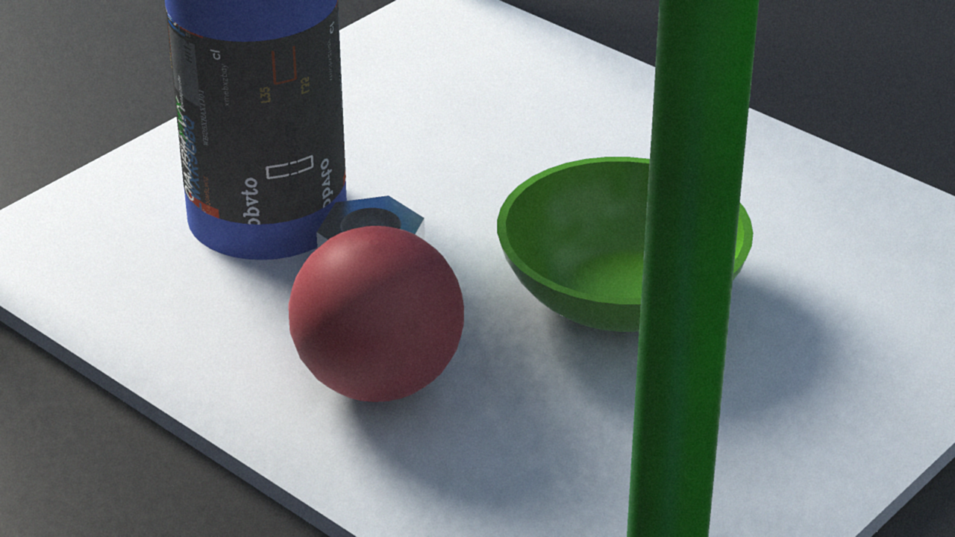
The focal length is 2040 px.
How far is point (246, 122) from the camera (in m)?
0.669
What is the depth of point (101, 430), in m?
0.641
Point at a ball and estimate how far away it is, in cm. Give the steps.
Pixel: (376, 313)
Opposite edges: (376, 226), (376, 401)
Span in pixels = 401 - 226 = 175 px
Real span ≈ 5.3 cm
Depth = focal length · real span / span in pixels = 2040 · 5.3 / 175 = 61.8 cm
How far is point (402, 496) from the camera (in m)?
0.606
